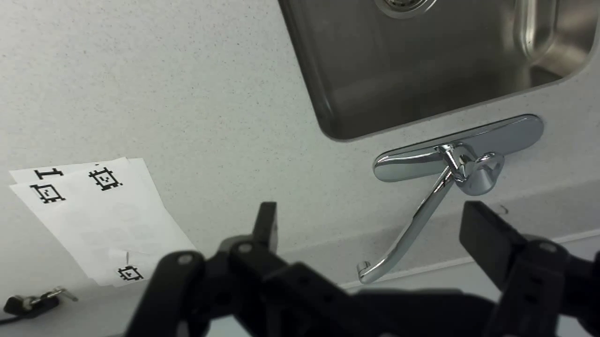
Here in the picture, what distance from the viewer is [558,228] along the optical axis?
0.538m

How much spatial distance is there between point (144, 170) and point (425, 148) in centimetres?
44.3

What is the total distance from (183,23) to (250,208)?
31.3cm

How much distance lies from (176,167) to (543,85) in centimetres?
55.5

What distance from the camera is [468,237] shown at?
0.153m

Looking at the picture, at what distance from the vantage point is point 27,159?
0.529 m

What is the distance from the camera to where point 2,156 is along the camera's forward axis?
0.524 meters

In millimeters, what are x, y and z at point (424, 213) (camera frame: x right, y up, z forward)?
(180, -65, 501)

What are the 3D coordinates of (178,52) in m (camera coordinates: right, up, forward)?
(-0.158, 0.150, 0.441)

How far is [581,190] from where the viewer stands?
0.578m

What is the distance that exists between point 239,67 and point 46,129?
30.2cm

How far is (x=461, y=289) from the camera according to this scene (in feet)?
1.725

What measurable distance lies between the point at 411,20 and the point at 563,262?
557 millimetres

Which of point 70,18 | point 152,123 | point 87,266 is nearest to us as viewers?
point 70,18

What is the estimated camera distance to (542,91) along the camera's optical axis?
489 mm

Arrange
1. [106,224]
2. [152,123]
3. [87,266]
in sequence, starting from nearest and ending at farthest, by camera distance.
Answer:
[152,123] → [106,224] → [87,266]

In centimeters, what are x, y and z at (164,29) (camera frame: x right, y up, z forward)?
(-16.9, 17.2, 42.4)

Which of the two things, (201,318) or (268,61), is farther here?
(268,61)

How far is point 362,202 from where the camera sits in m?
0.604

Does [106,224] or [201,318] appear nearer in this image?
[201,318]

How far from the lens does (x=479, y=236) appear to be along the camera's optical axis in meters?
0.143
